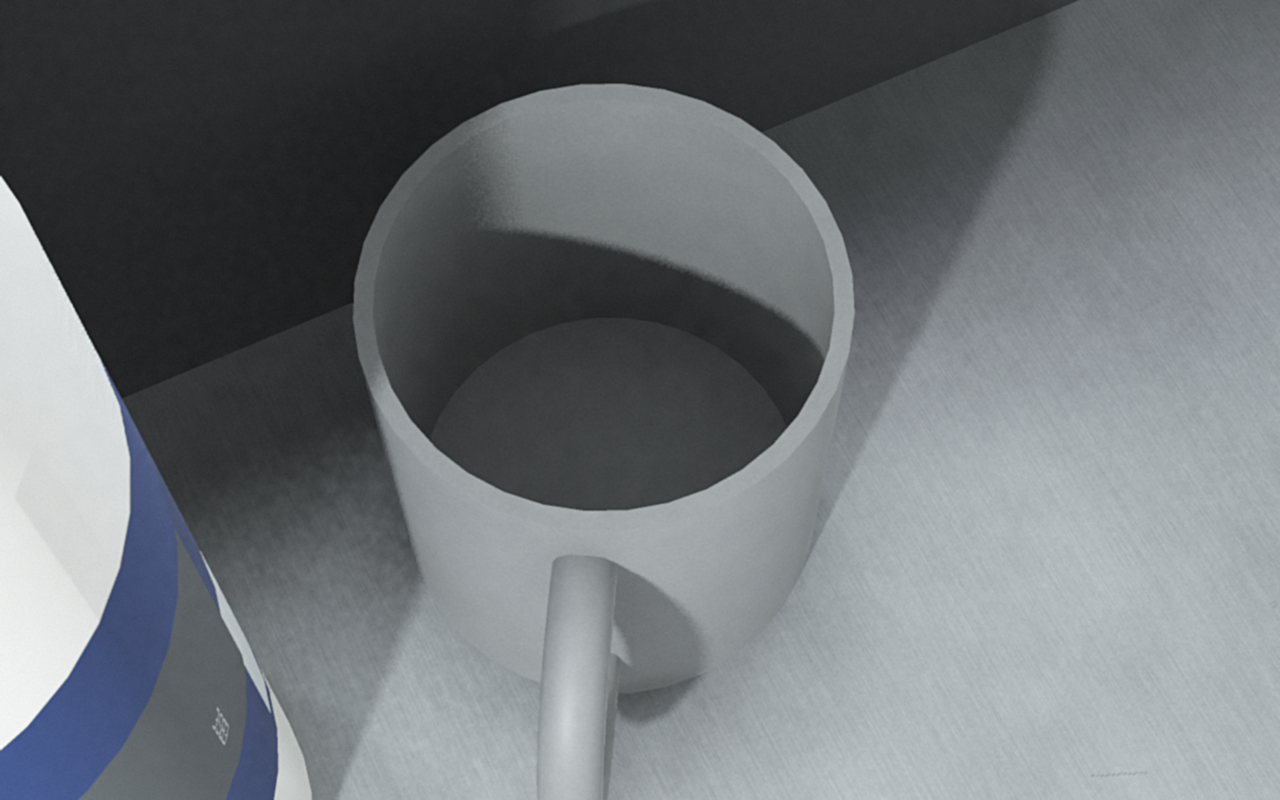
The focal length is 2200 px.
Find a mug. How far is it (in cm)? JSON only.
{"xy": [605, 382], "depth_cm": 41.2}
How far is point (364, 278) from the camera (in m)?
0.335
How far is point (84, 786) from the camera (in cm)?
25.8
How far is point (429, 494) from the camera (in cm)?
33.3
